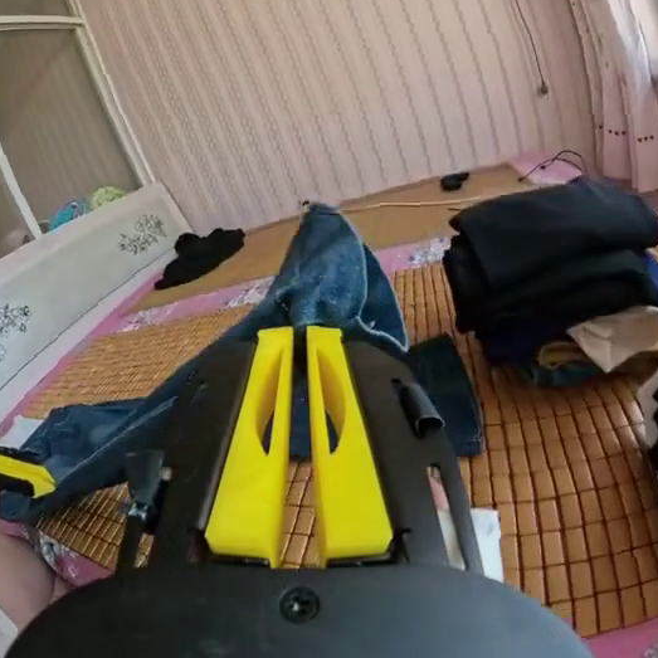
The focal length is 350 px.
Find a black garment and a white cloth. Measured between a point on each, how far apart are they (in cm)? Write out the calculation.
Black garment: pixel (196, 254), depth ≈ 178.7 cm
White cloth: pixel (615, 339), depth ≈ 33.8 cm
Gap in the image plane ≈ 103.1 cm
Depth gap = 178.7 - 33.8 = 144.9 cm
Distance = √(gap in the image plane² + depth gap²) = √(103.1² + 144.9²) = 177.8 cm
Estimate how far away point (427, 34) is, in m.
1.29
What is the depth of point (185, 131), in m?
1.86
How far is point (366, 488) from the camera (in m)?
0.07
